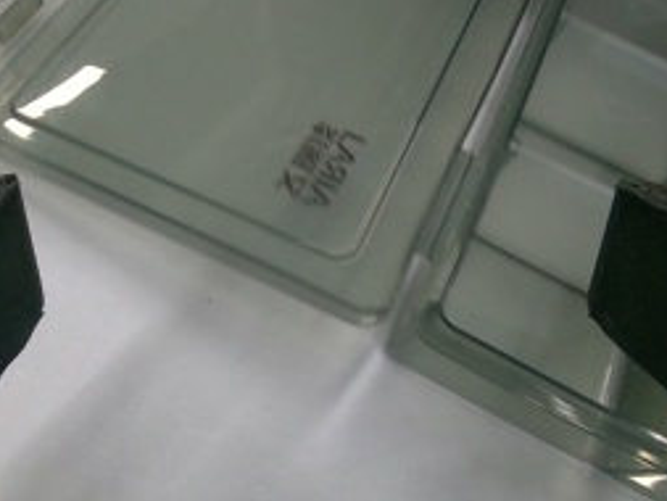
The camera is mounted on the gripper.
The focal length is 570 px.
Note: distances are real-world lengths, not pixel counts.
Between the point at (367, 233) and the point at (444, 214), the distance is 2.4 cm.
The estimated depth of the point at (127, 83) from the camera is 17.1 cm.
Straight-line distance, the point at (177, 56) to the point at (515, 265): 12.2 cm.
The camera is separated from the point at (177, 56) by 17.8 cm.
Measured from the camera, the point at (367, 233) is 16.8 cm away.
